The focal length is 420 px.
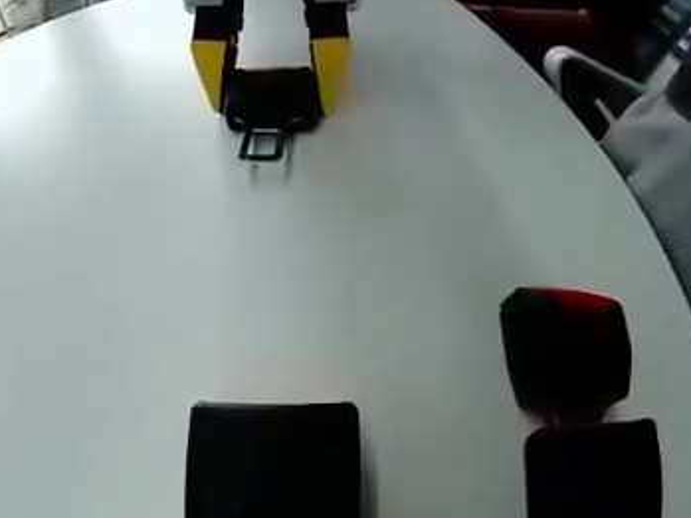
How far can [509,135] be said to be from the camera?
9.78 inches

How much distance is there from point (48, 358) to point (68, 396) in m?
0.021

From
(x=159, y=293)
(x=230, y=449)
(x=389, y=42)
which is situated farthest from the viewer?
(x=389, y=42)

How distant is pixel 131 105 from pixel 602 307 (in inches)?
11.01

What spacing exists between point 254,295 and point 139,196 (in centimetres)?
8.5

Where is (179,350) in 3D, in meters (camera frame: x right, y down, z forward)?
(-0.060, 0.032, 0.141)

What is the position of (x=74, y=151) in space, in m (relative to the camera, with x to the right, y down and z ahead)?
(-0.156, -0.076, 0.212)

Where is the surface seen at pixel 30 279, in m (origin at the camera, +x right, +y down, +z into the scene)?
(-0.143, 0.001, 0.154)

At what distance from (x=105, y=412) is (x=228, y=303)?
0.062 metres

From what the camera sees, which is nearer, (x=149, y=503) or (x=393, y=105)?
(x=149, y=503)

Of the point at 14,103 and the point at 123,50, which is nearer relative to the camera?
the point at 14,103

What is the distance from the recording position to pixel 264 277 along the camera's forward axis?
0.163m

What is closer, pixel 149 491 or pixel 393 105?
pixel 149 491

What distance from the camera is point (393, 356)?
0.149 meters

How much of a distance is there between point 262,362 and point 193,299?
3.9cm

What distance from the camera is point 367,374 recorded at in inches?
5.63

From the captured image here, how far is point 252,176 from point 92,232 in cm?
8.1

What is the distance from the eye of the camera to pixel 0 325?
13.9 centimetres

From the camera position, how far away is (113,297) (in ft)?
0.499

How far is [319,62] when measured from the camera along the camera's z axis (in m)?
0.216

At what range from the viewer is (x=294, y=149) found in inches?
8.42

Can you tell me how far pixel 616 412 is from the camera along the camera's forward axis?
0.146m

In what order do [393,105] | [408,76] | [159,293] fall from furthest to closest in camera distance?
[408,76] → [393,105] → [159,293]
